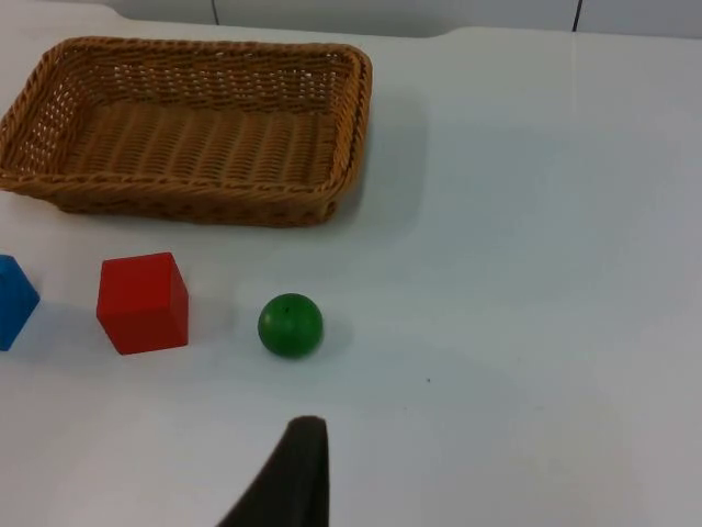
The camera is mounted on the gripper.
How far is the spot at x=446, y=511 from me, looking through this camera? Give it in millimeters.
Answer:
387
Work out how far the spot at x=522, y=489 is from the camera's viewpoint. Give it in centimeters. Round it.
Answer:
39
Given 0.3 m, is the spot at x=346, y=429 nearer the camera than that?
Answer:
No
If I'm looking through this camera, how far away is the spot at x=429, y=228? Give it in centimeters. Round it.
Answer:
53
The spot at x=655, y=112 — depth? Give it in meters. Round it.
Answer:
0.61
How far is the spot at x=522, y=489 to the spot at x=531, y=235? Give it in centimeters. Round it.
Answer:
21
